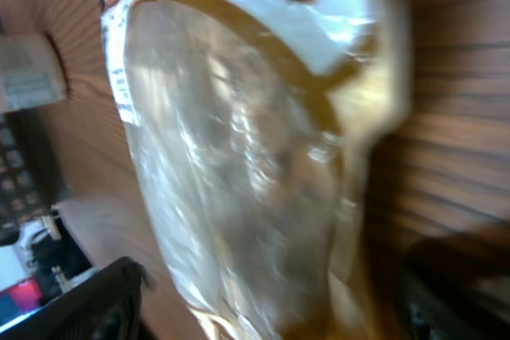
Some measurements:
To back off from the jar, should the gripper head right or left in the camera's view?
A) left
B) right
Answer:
B
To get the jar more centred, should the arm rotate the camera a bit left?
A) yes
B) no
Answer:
A
